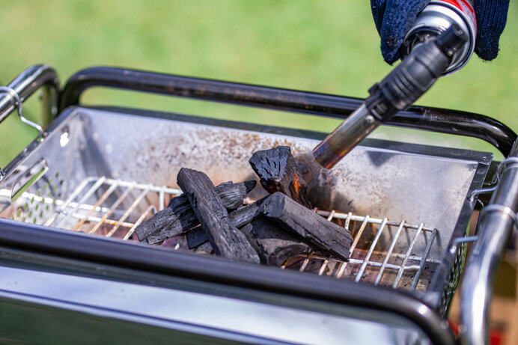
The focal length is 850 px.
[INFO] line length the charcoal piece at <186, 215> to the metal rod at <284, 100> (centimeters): 13.5
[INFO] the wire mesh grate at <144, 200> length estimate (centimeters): 34.2
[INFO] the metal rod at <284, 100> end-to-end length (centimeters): 37.8
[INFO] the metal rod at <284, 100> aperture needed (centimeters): 1.6
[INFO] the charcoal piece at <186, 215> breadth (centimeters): 2.5
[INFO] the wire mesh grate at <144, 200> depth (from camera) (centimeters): 74.4
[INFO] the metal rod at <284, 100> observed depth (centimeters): 71.5
